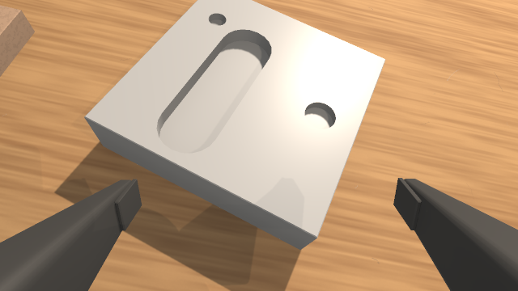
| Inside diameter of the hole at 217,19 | 1.2 cm |
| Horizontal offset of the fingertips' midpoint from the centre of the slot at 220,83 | 8.8 cm |
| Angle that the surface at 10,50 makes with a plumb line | 0 deg |
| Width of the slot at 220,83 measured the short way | 3.5 cm |
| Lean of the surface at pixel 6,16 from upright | 90 deg |
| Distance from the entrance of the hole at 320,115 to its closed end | 0.6 cm |
